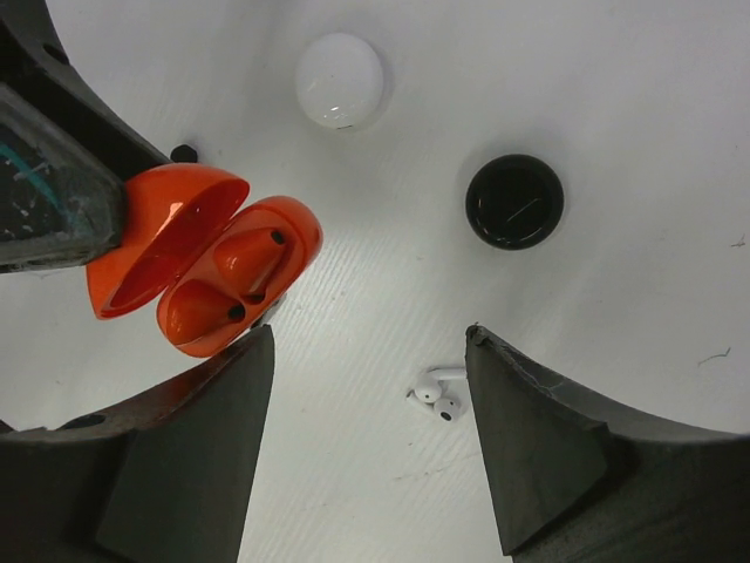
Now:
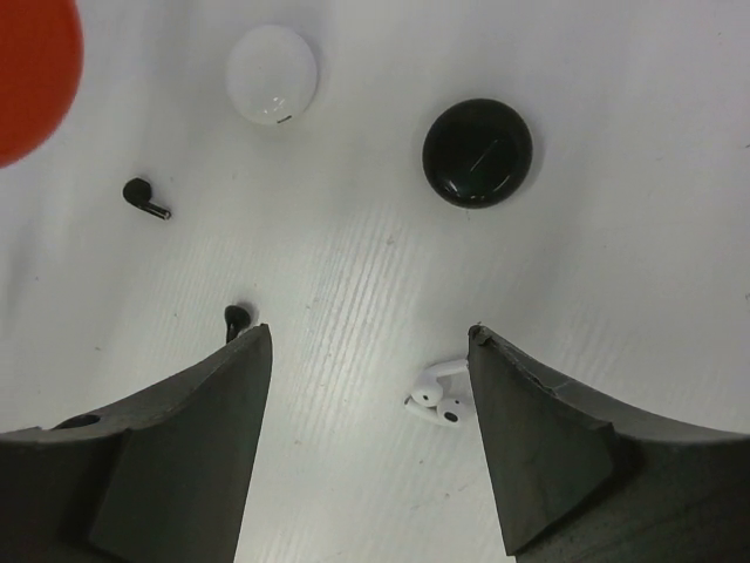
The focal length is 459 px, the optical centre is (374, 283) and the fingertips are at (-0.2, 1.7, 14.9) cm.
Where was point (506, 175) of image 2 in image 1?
[536, 229]
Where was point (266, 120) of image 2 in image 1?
[327, 123]
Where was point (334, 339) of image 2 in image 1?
[353, 330]
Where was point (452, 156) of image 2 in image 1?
[494, 202]
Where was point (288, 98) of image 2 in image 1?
[352, 109]
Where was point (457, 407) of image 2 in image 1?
[451, 408]
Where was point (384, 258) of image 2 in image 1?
[412, 272]
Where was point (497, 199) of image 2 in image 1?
[522, 247]
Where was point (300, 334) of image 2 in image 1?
[322, 320]
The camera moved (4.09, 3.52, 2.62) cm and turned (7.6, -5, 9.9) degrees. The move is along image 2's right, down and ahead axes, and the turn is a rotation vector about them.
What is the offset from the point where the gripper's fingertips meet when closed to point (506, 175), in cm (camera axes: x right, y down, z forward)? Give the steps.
Same point in image 1: (536, 229)
Lens distortion: small
Without the rotation = (536, 229) rotated by (-7.6, 5, -9.9) degrees = (573, 258)
Shift in y = 258 - 175 = 83 px
Pixels from centre = 258 - 283 = -25 px
Depth = (focal length · move down - pixels from centre · move ahead) / shift = (459 · 3.52 - (-25) · 2.62) / 83 = (1615.68 - (-65.5)) / 83 = 1681.18 / 83 = 20.3 cm
Right of the camera = (x - centre x) · depth / focal length = (506 - 374) · 20.3 / 459 = 5.8 cm
Down from the camera = (y - centre y) · depth / focal length = (175 - 283) · 20.3 / 459 = -4.8 cm
Offset = (right, down, depth) - fingertips = (5.8, -4.8, 20.3) - (-0.2, 1.7, 14.9) = (6.0, -6.5, 5.4) cm
Between the fingers? no
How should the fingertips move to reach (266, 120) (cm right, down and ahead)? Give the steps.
Same point in image 1: (327, 123)
Lens distortion: small
Without the rotation = (327, 123) rotated by (-7.6, 5, -9.9) degrees = (347, 196)
Shift in x = 347 - 266 = 81 px
Pixels from centre = 347 - 374 = -27 px
Depth = (focal length · move right - pixels from centre · move ahead) / shift = (459 · 4.09 - (-27) · 2.62) / 81 = (1877.31 - (-70.74)) / 81 = 1948.05 / 81 = 24.1 cm
Right of the camera = (x - centre x) · depth / focal length = (266 - 374) · 24.1 / 459 = -5.7 cm
Down from the camera = (y - centre y) · depth / focal length = (120 - 283) · 24.1 / 459 = -8.6 cm
Offset = (right, down, depth) - fingertips = (-5.7, -8.6, 24.1) - (-0.2, 1.7, 14.9) = (-5.5, -10.3, 9.2) cm
Between the fingers? no
